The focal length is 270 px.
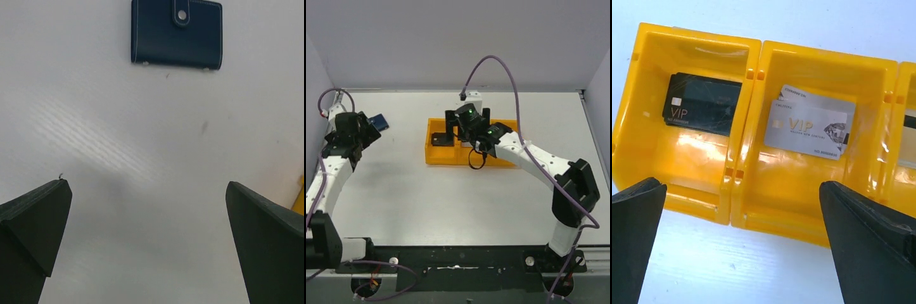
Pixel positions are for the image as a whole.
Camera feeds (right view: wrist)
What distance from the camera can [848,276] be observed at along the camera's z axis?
0.366 ft

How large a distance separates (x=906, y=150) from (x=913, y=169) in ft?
0.072

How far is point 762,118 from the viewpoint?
0.913 feet

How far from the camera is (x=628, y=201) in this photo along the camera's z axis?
0.101 m

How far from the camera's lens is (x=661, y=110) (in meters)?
0.305

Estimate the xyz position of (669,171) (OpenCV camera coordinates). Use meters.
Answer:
(-0.112, 0.023, 0.315)

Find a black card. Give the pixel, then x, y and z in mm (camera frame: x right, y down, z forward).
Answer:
[702,104], at (-69, -53, 304)

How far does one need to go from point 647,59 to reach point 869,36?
250mm

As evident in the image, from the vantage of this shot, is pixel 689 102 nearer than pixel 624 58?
Yes

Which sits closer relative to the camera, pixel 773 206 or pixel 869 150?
pixel 869 150

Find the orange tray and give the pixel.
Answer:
(688, 193)

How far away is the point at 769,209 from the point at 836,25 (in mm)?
228

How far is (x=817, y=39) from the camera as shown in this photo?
326mm

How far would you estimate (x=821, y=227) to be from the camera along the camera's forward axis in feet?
0.866

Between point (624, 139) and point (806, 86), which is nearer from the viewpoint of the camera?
point (624, 139)

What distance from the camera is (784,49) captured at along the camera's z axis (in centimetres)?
24.3

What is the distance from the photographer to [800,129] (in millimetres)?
313

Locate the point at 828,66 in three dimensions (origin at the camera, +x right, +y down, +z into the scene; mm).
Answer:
(59, -79, 254)

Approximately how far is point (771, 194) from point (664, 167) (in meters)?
0.129
